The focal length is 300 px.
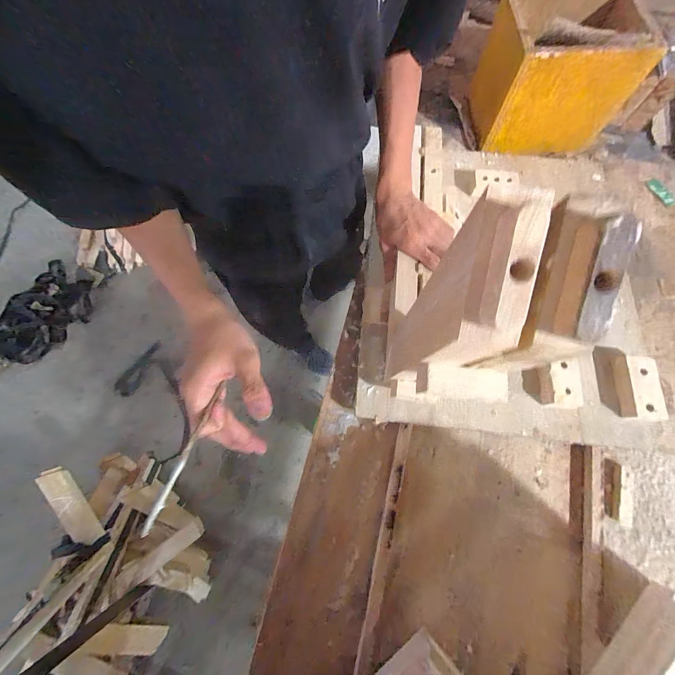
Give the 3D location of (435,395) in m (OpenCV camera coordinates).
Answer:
(0.118, 0.071, 0.358)

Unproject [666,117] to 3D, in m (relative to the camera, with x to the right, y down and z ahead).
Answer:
(0.705, -0.471, 0.636)

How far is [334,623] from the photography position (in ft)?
1.164

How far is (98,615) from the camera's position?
77.0 centimetres

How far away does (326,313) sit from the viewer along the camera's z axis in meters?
1.318

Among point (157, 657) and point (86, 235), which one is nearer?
point (157, 657)

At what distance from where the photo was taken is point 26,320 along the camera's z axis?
4.272 ft

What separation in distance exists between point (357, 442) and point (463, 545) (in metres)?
0.185

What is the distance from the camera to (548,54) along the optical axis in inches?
17.50

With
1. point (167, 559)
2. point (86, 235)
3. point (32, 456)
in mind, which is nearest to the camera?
point (167, 559)

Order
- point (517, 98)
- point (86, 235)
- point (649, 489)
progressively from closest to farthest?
1. point (649, 489)
2. point (517, 98)
3. point (86, 235)

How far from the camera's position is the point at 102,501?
0.882 meters

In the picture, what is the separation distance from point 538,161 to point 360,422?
60.0 centimetres

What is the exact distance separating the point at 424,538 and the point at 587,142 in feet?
2.474

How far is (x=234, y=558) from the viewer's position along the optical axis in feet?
3.413

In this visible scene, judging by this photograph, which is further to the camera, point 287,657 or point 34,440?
point 34,440

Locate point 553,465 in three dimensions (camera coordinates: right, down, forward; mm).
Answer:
(304, 180, 417)

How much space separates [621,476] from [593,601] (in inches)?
6.20

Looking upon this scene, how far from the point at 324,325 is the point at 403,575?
100.6 centimetres

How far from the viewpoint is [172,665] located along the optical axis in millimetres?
956

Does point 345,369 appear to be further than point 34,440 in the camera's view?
No

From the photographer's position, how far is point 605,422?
402 millimetres

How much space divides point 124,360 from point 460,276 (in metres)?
1.469
